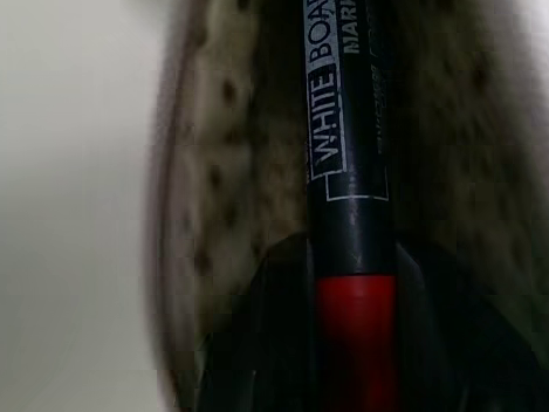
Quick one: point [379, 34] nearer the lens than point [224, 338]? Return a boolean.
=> False
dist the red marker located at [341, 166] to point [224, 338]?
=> 0.042 m.
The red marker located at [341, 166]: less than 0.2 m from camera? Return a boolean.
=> True
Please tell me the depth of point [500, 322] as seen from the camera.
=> 0.064 m.
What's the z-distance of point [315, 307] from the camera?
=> 0.085 m.
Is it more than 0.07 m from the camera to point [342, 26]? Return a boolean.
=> True
